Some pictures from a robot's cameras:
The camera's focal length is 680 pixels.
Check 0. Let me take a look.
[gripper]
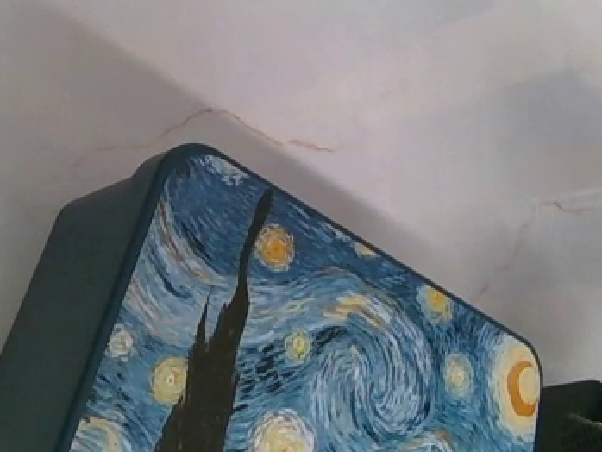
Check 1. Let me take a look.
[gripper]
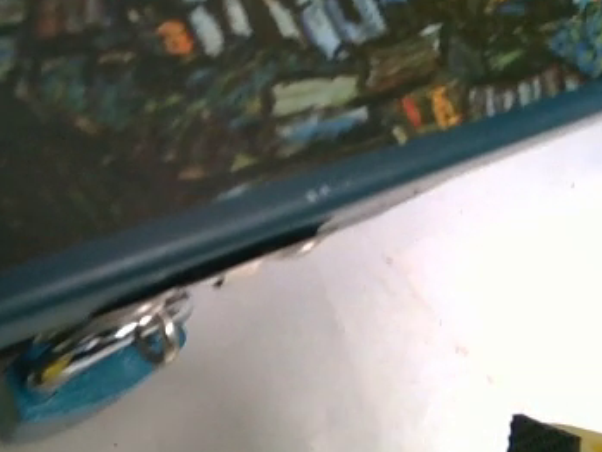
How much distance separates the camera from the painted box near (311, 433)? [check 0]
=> 186 mm
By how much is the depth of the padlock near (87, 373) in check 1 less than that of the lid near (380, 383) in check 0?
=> 107 mm
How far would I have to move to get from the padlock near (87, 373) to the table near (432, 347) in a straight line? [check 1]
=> 78 mm
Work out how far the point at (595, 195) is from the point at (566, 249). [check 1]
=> 23 mm
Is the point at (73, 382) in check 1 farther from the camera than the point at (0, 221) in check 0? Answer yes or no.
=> no
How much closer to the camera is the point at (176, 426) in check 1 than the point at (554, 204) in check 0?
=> 317 mm
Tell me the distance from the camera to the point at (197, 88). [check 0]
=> 268 mm
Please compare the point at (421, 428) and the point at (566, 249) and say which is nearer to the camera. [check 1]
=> the point at (421, 428)
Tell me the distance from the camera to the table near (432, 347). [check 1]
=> 149 mm
